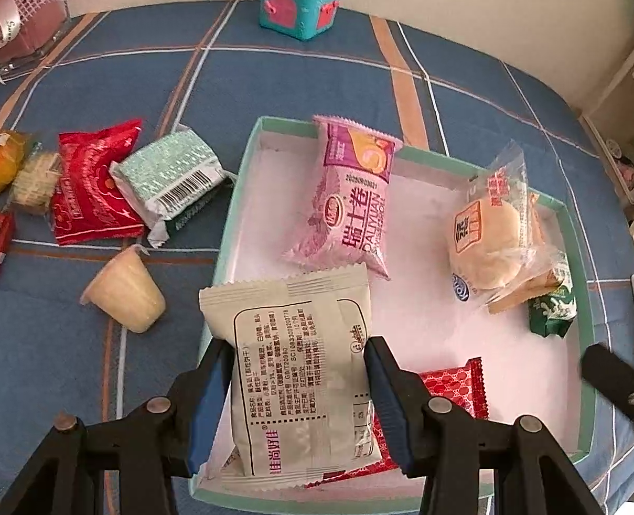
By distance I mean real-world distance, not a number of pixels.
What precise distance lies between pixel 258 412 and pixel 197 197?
0.424 feet

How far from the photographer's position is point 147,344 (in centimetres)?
16.2

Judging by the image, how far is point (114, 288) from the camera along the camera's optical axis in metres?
0.140

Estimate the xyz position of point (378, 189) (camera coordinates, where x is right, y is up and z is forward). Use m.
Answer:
(0.036, 0.040, 0.185)

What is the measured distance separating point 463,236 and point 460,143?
0.149 meters

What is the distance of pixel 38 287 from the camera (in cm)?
15.6

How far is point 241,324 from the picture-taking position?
0.106 meters

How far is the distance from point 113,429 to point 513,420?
243 mm

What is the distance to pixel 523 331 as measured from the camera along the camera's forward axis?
0.695 ft

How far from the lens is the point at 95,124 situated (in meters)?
0.212

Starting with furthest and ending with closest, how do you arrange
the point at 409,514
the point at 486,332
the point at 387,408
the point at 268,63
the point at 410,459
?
1. the point at 268,63
2. the point at 486,332
3. the point at 409,514
4. the point at 387,408
5. the point at 410,459

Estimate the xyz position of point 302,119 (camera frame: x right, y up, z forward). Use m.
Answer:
(-0.011, 0.113, 0.248)

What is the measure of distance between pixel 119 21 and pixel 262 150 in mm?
337

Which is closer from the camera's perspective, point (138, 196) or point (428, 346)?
point (138, 196)

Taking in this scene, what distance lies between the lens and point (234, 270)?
0.187m

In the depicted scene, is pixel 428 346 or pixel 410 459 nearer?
pixel 410 459

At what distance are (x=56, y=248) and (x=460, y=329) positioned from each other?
0.286 m

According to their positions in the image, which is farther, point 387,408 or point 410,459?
point 387,408

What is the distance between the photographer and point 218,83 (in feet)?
0.823

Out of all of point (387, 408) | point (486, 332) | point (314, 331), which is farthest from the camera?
point (486, 332)

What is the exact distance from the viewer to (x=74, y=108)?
0.216 m

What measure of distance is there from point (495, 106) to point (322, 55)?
22.6 cm

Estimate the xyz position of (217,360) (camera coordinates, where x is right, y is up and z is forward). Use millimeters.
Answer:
(-31, -32, 94)
